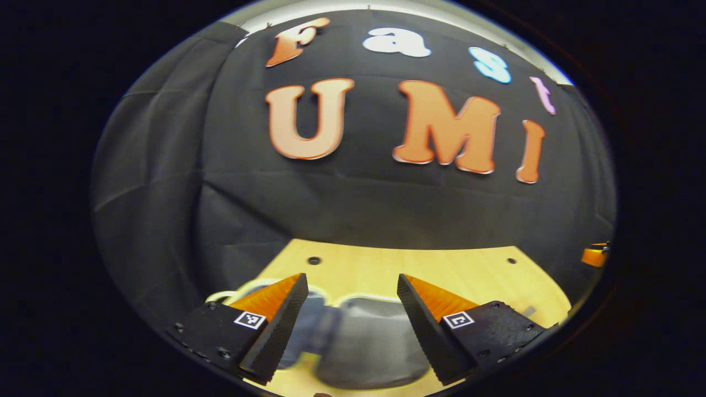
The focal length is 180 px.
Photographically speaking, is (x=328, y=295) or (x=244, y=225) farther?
(x=244, y=225)

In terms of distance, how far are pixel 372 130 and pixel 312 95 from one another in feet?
0.803

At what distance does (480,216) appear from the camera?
0.589 m

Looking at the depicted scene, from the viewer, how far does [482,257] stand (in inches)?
23.50

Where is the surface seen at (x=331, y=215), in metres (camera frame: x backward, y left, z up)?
(-0.668, 0.079, -0.061)

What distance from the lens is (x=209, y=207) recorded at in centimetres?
62.6

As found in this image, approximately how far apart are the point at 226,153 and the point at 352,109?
21.01 inches

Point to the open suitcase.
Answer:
(358, 336)

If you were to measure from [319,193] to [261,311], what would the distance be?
57.2cm

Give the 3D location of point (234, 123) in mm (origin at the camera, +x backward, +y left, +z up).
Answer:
(-518, 465, 350)

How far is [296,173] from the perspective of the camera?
1.999 feet

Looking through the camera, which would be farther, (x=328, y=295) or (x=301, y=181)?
(x=301, y=181)

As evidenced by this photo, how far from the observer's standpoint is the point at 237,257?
2.229 ft

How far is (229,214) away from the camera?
2.147 ft

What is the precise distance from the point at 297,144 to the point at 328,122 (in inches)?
5.29

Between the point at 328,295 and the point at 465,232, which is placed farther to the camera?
the point at 465,232

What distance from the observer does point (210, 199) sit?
62.3cm

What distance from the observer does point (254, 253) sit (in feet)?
2.302
